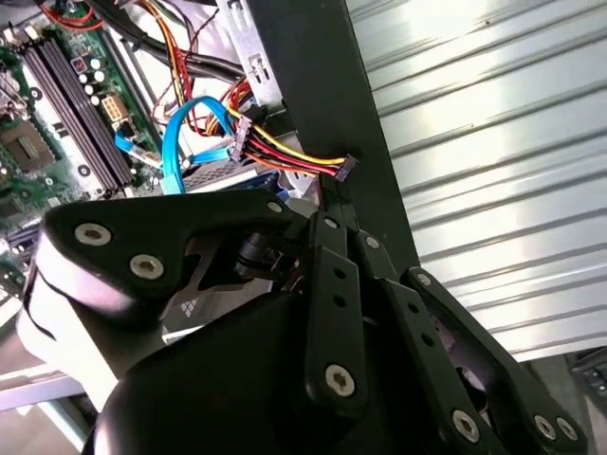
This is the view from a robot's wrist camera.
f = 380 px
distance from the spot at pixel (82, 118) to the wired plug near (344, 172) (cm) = 28.5
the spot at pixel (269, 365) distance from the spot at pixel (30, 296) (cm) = 5.3
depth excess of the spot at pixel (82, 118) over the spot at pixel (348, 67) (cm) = 17.8
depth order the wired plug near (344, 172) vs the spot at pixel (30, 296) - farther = wired plug near (344, 172)
